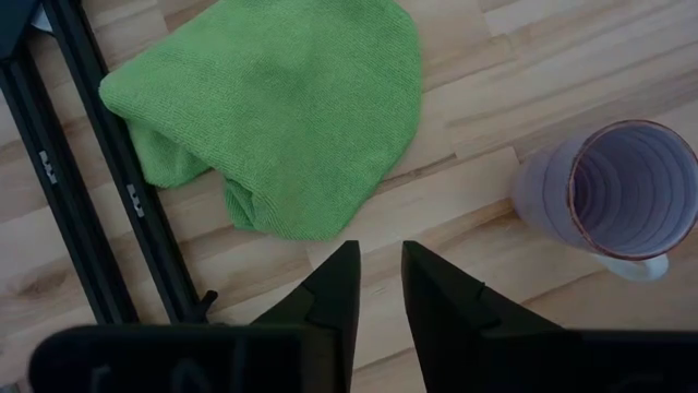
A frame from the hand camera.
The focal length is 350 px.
> How far from the camera would you say the spot at (x=525, y=73) is?
Around 31.7cm.
> Can you tell me whether the spot at (x=568, y=177) or the spot at (x=370, y=55) is closer to the camera?
The spot at (x=568, y=177).
> In terms of distance from the camera, does the spot at (x=596, y=227) exceed the spot at (x=664, y=234)? (yes/no)
Yes.
